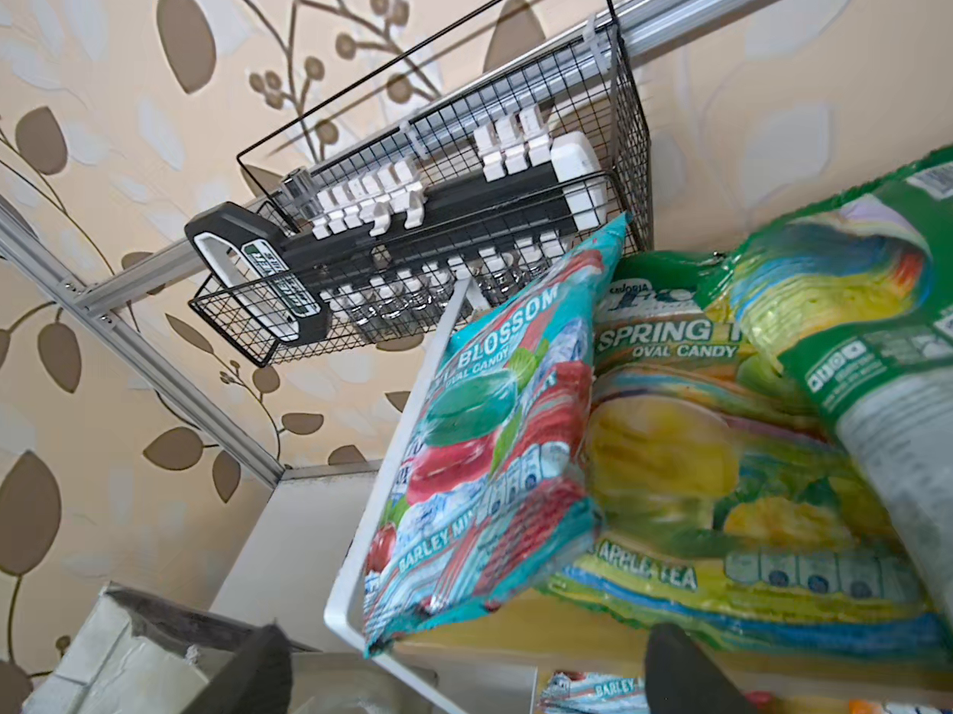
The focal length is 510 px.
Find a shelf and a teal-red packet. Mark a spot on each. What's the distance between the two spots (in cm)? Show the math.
Shelf: at (335, 605), depth ≈ 19.8 cm
Teal-red packet: at (479, 454), depth ≈ 18.9 cm
Offset in the image plane ≈ 7.9 cm
Depth offset = 19.8 - 18.9 = 0.9 cm
Straight-line distance = √(offset in the image plane² + depth offset²) = √(7.9² + 0.9²) = 8.0 cm
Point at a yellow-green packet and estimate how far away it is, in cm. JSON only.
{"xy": [710, 470], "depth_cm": 15.9}
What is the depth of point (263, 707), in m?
0.084
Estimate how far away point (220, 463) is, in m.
0.956
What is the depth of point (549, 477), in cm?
13.2
